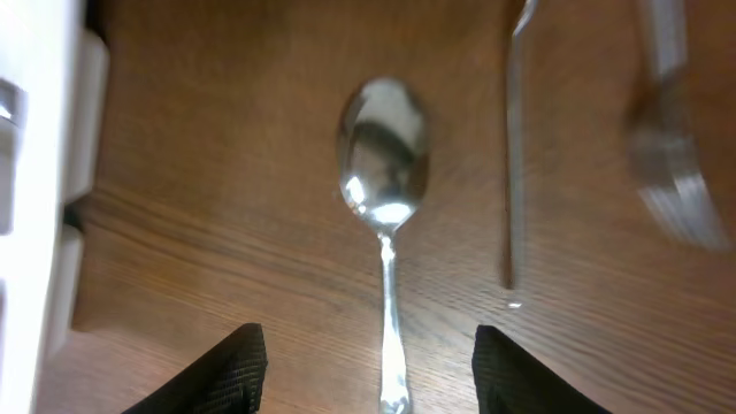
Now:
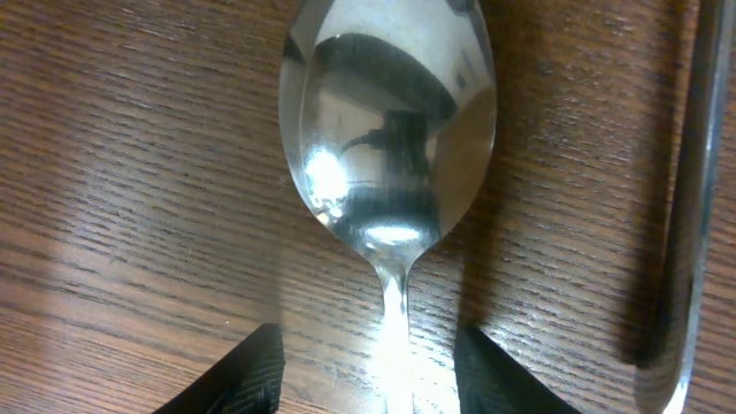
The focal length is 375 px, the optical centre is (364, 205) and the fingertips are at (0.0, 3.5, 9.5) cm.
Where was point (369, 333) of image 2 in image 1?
[375, 274]
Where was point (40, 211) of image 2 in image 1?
[209, 208]
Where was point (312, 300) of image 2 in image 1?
[346, 255]
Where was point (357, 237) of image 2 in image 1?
[370, 220]
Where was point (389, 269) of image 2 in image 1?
[385, 236]
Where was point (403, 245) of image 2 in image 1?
[392, 223]
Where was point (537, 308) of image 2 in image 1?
[460, 260]
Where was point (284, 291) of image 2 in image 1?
[332, 250]
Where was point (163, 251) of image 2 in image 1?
[271, 229]
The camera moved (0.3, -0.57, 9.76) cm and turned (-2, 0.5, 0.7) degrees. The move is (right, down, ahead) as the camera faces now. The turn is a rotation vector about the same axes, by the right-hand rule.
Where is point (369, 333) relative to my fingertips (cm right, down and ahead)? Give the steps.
Match in image 1: (375, 274)
Lens distortion: small
Without the rotation = (375, 274) rotated by (2, -0.5, -0.7) degrees = (372, 260)
Shift in y = 260 − 333 = -73 px
Pixels from centre = 260 − 205 = 55 px
Depth = (focal length × move down − pixels from centre × move ahead) / shift = (375 × (-0.57) − 55 × 9.76) / (-73) = (-213.75 − 536.8) / (-73) = -750.55 / (-73) = 10.3 cm
Right of the camera = (x − centre x) × depth / focal length = (369 − 364) × 10.3 / 375 = 0.1 cm
Down from the camera = (y − centre y) × depth / focal length = (333 − 205) × 10.3 / 375 = 3.5 cm
From the fingertips = (right, down, depth) − fingertips = (0.1, 3.5, 10.3) − (0.0, 3.5, 9.5) = (0.1, 0.0, 0.8) cm
Between the fingers? maybe
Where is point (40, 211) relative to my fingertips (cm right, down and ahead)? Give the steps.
Match in image 1: (209, 208)
Lens distortion: small
Without the rotation = (209, 208) rotated by (2, -0.5, -0.7) degrees = (205, 197)
Shift in x = 205 − 40 = 165 px
Pixels from centre = 205 − 364 = -159 px
Depth = (focal length × move right − pixels from centre × move ahead) / shift = (375 × 0.3 − (-159) × 9.76) / 165 = (112.5 − (-1551.84)) / 165 = 1664.34 / 165 = 10.1 cm
Right of the camera ≈ -8.9 cm
Down from the camera ≈ 0.2 cm
From the fingertips = (right, down, depth) − fingertips = (-8.9, 0.2, 10.1) − (0.0, 3.5, 9.5) = (-8.9, -3.3, 0.6) cm
Between the fingers? no
